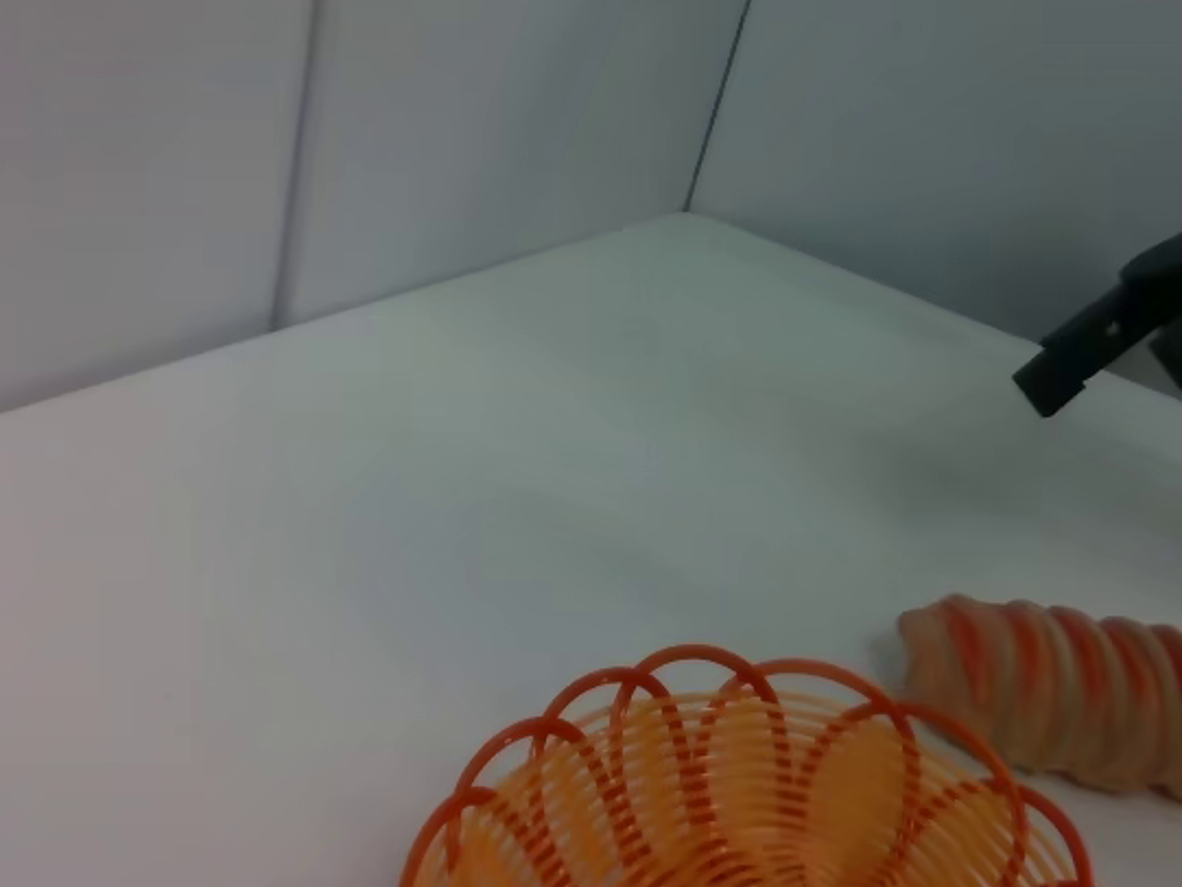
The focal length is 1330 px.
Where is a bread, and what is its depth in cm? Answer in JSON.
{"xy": [1115, 698], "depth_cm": 38.5}
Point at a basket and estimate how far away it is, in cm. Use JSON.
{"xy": [765, 824], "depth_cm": 32.5}
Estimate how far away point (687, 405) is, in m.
0.588
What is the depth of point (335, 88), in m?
0.524
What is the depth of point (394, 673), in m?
0.374
